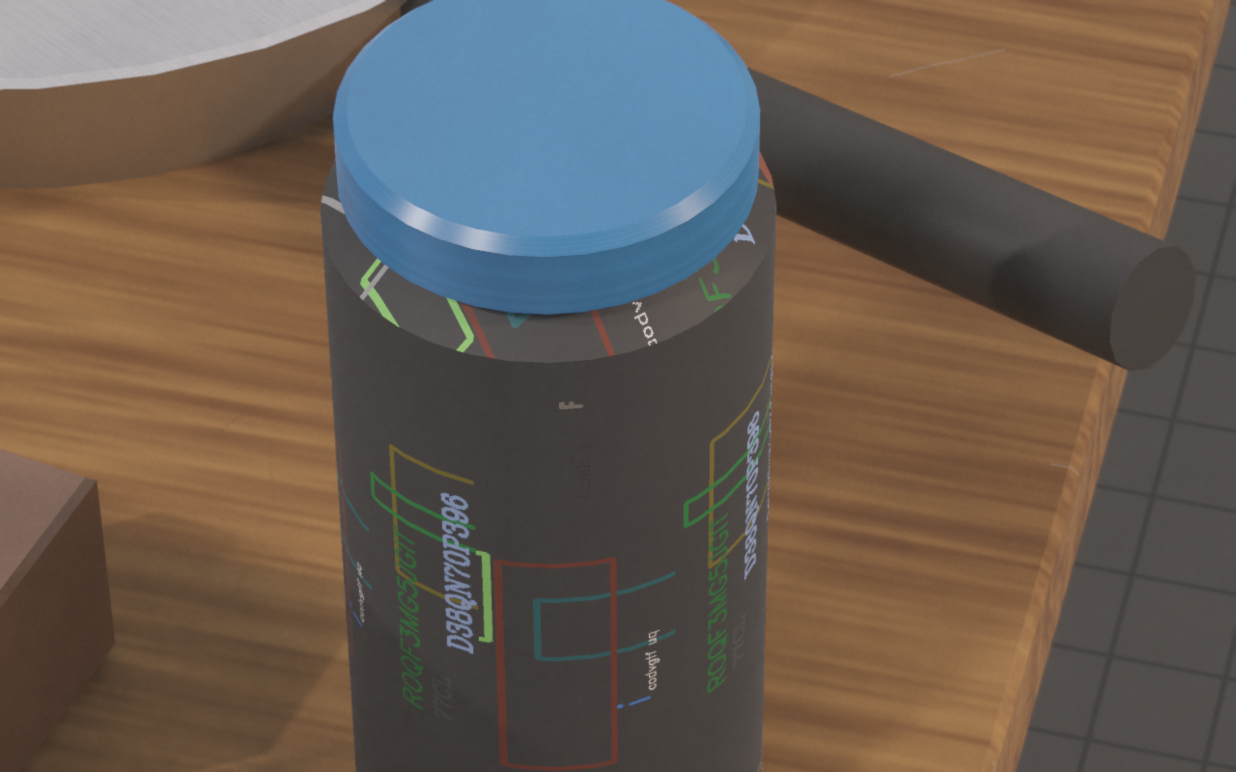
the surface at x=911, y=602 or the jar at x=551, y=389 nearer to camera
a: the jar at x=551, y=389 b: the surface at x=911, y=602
a
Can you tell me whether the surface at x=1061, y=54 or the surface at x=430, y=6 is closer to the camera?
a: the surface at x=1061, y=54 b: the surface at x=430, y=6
b
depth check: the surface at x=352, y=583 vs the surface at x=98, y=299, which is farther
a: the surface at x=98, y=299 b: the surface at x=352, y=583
a
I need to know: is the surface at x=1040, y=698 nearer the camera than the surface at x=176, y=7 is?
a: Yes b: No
b
